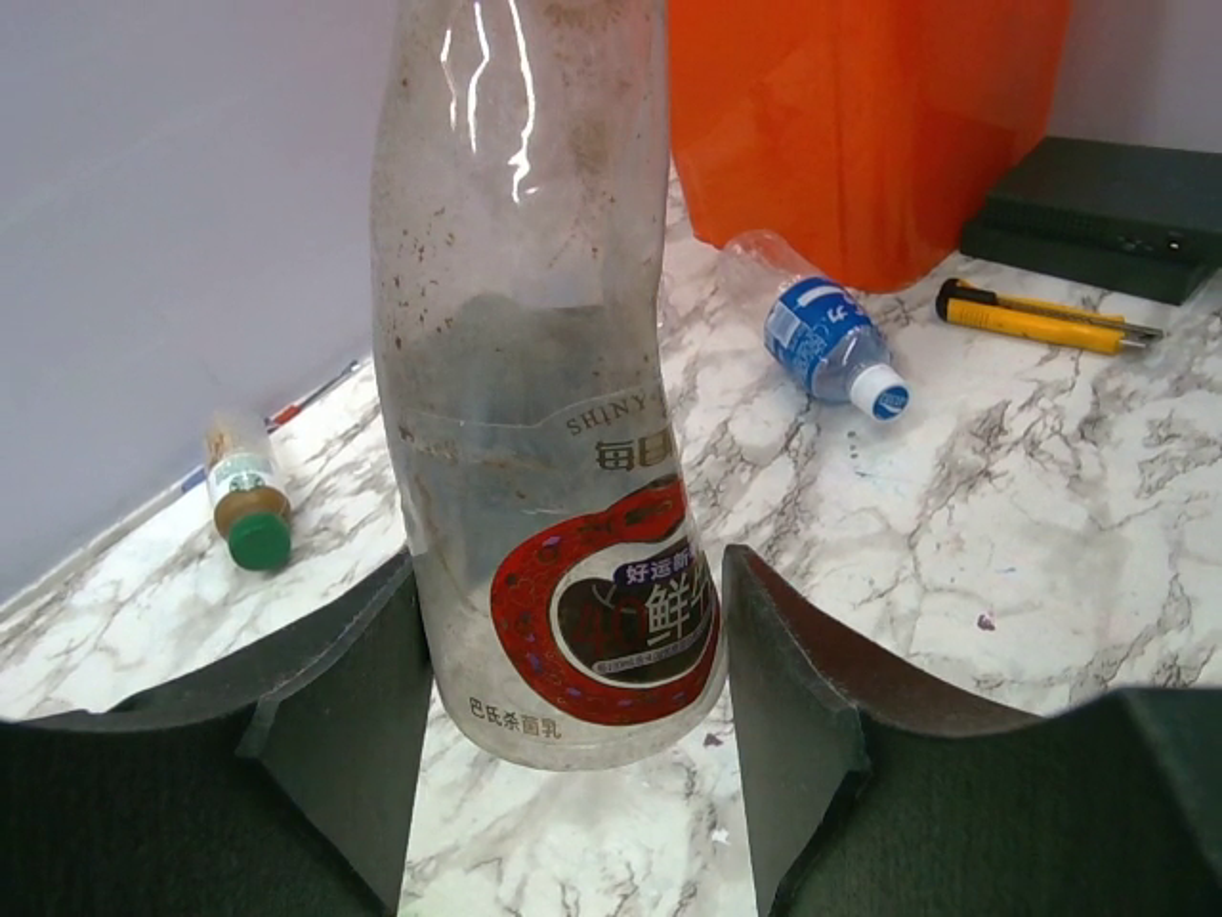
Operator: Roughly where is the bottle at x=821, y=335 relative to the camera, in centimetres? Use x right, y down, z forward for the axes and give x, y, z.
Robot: (13.3, -8.6, 48.5)
